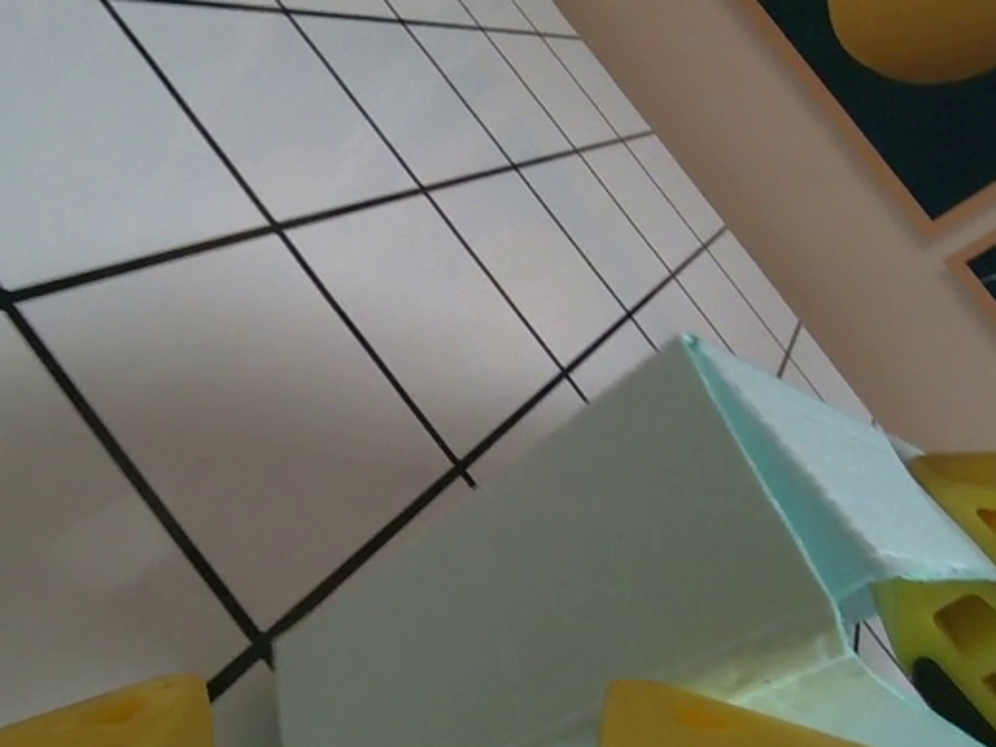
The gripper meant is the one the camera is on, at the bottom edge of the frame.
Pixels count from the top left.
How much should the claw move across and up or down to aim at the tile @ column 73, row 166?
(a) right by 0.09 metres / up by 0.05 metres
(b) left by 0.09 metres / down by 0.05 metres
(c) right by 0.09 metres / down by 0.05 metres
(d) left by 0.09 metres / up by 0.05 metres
d
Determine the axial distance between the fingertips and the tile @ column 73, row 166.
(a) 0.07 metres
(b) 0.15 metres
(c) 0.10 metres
b
